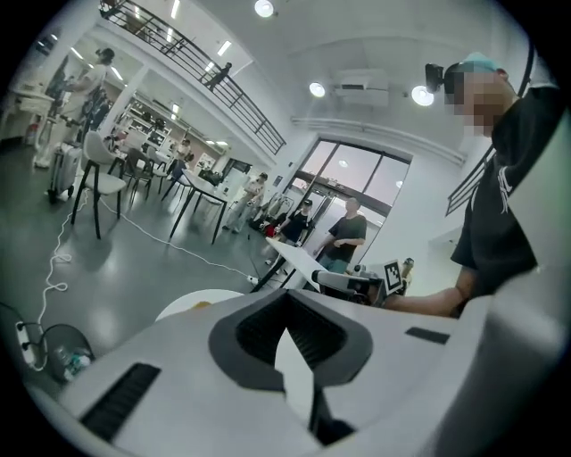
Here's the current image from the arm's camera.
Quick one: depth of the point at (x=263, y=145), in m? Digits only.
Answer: 4.433
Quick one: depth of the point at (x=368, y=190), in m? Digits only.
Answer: 3.384
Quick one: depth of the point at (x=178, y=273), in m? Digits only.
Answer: 1.036
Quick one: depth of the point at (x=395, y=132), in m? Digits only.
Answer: 2.616
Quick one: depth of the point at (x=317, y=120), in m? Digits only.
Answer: 4.087
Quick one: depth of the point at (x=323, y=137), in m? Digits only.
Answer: 4.579
